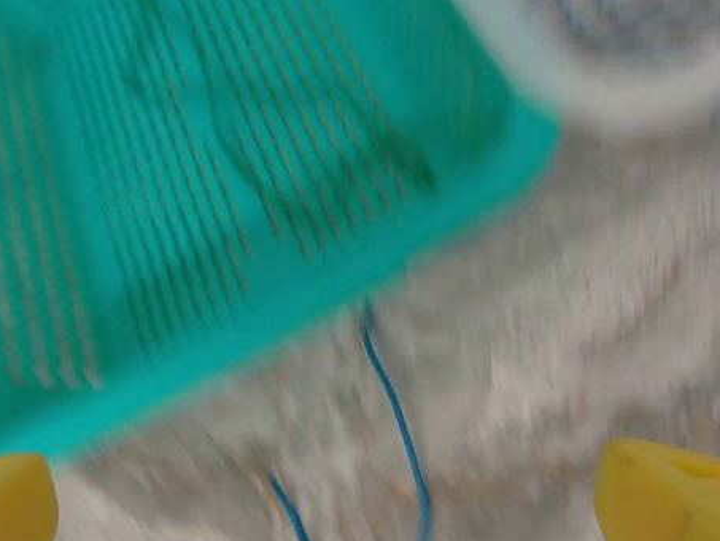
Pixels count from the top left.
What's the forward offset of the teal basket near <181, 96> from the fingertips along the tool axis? Close to 293 mm.
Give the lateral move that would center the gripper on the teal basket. Maybe 78 mm left.
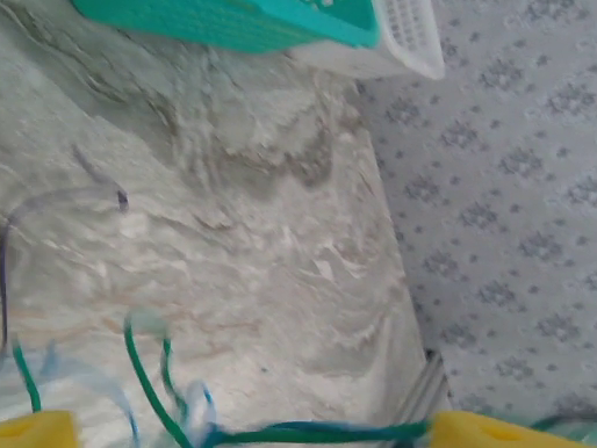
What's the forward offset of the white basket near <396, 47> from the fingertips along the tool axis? Close to 370 mm.
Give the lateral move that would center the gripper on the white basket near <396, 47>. Maybe 125 mm right.
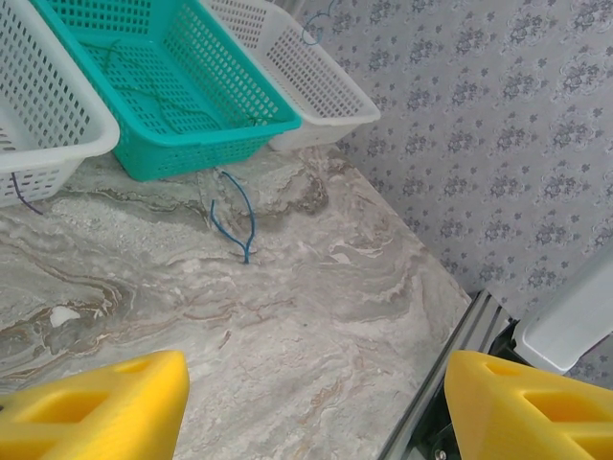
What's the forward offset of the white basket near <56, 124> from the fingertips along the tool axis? Close to 308 mm.
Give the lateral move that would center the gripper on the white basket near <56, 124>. Maybe 259 mm left.
